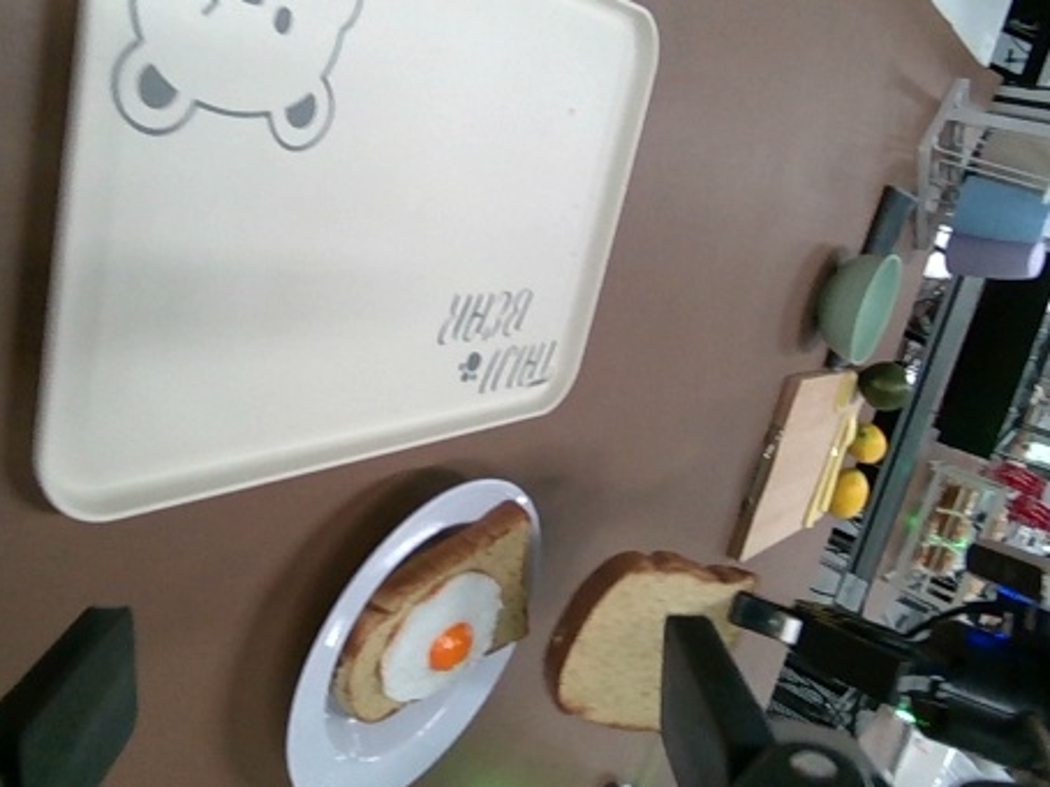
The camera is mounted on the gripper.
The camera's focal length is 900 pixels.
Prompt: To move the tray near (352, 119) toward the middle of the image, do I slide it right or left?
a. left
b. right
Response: b

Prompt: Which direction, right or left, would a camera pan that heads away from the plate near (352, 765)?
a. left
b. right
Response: b

